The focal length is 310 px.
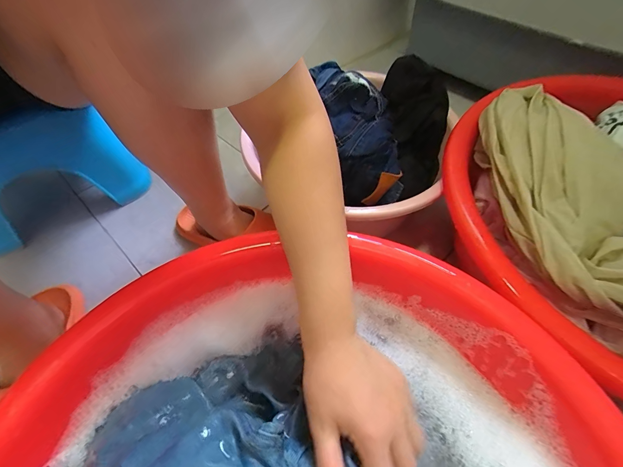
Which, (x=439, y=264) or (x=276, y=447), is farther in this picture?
(x=439, y=264)

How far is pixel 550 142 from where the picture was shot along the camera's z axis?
344 millimetres

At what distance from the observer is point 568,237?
30.7 cm

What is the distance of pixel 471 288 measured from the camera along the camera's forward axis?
1.003 ft

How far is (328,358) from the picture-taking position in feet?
0.845

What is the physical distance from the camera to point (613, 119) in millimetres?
384

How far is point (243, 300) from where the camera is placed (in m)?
0.353

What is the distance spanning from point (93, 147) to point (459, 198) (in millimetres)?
567

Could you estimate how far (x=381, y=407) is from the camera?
245 millimetres

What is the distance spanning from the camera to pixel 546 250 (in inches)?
12.35

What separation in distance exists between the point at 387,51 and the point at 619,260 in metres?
1.020

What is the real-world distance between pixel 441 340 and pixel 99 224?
1.932ft

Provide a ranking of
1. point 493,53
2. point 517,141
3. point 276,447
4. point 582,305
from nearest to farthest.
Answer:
point 276,447, point 582,305, point 517,141, point 493,53

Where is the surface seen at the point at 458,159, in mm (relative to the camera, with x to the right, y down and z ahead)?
(195, -99, 413)

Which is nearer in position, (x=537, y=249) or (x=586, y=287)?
(x=586, y=287)

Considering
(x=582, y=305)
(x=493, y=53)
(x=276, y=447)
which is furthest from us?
(x=493, y=53)

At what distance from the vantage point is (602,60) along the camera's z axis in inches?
20.27

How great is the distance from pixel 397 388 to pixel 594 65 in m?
0.664

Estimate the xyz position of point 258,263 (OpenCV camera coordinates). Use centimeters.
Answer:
(-6.0, 3.4, 35.1)

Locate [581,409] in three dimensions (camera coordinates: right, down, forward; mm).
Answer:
(226, 147, 260)

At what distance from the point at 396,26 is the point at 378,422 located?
1.126 m

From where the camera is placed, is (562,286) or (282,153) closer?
(282,153)

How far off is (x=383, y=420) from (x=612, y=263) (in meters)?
0.251
